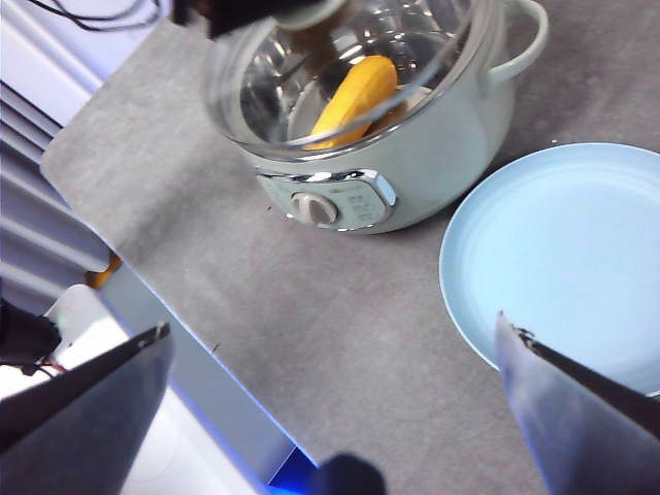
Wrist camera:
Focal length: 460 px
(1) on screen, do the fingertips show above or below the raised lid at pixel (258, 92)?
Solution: below
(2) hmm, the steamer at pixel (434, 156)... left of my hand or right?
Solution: right
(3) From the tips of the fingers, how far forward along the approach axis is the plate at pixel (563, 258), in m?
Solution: around 0.217 m
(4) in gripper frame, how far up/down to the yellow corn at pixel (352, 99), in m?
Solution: up 0.044 m
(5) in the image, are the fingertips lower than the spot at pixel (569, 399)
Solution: no
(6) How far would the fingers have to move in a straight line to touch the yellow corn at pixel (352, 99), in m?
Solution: around 0.317 m
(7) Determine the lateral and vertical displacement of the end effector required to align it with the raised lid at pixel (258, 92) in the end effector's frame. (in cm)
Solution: left 7.3 cm, then up 4.9 cm
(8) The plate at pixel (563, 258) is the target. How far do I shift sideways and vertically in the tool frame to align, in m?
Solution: right 0.174 m, then down 0.067 m
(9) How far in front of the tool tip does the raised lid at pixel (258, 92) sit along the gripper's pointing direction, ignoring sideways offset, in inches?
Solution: around 13.3 in
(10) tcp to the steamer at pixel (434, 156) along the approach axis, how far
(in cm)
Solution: around 23.0 cm
